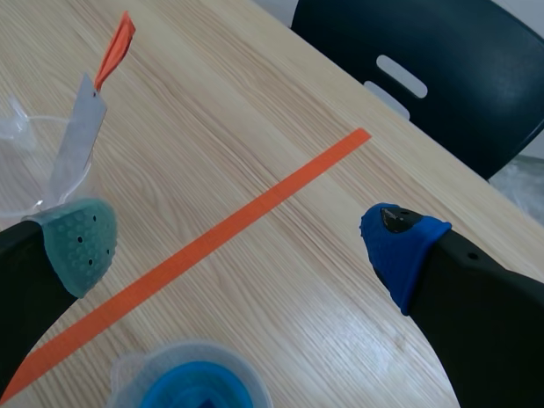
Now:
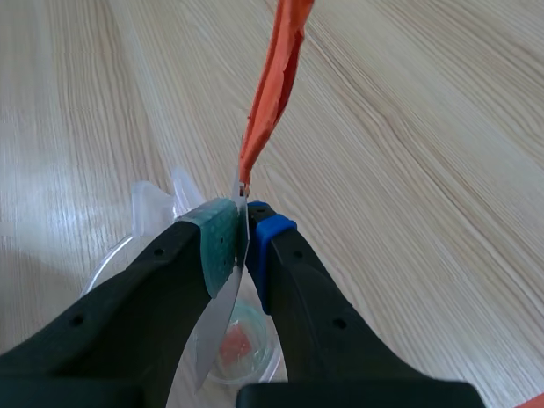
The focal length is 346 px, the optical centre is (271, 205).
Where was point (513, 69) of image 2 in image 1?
[239, 54]
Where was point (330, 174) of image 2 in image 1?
[129, 117]
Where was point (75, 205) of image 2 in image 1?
out of view
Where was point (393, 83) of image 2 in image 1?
[169, 62]
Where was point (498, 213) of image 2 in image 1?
[229, 128]
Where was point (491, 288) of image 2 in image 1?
[224, 165]
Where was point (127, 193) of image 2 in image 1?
out of view
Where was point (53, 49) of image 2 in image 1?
out of view
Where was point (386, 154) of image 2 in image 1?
[165, 103]
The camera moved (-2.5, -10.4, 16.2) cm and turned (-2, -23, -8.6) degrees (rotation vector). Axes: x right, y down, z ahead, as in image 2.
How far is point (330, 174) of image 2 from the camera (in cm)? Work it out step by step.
Match in image 1: (129, 117)
Lens distortion: small
Without the rotation = (129, 117) rotated by (2, 23, 8.6) degrees = (288, 101)
Disparity in y = 101 - 174 = -73 px
Pixels from centre = 101 - 205 = -104 px
Depth = (focal length · move down - pixels from centre · move ahead) / disparity = (346 · (-10.4) - (-104) · 16.2) / (-73) = (-3598.4 - (-1684.8)) / (-73) = -1913.6 / (-73) = 26.2 cm
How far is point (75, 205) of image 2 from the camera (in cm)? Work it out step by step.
Match in image 1: out of view, so can't triangulate
Depth ≈ 28.5 cm
